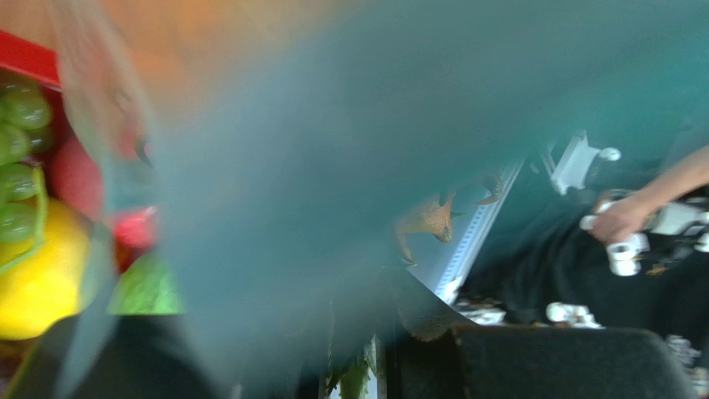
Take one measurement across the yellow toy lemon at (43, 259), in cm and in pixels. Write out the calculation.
True size ≈ 7.4 cm
Endpoints: (32, 337), (53, 199)
Size in the image = √((53 − 32)² + (337 − 199)²) = 140 px
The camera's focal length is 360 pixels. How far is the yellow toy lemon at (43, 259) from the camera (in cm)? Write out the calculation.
Distance = focal length × true size ÷ size in the image = 360 × 7.4 ÷ 140 = 19.0 cm
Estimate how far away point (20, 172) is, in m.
0.166
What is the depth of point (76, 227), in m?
0.195
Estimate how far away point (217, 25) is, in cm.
12.7
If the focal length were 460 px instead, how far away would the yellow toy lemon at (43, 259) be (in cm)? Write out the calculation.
Distance = focal length × true size ÷ size in the image = 460 × 7.4 ÷ 140 = 24.3 cm
